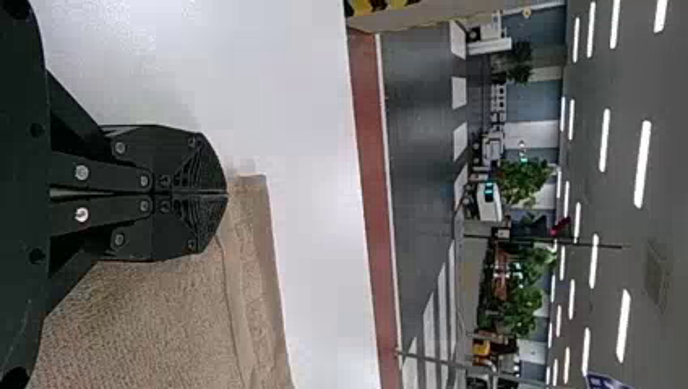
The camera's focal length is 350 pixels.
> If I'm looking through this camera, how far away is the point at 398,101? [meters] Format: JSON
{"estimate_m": 3.28}
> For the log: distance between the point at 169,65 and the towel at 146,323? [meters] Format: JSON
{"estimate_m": 0.13}
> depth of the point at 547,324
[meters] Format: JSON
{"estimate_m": 11.71}
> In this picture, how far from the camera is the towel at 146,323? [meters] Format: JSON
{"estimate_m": 0.17}
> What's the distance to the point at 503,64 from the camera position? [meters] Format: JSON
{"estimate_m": 12.50}
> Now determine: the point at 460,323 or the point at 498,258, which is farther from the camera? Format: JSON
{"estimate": "point at 498,258"}
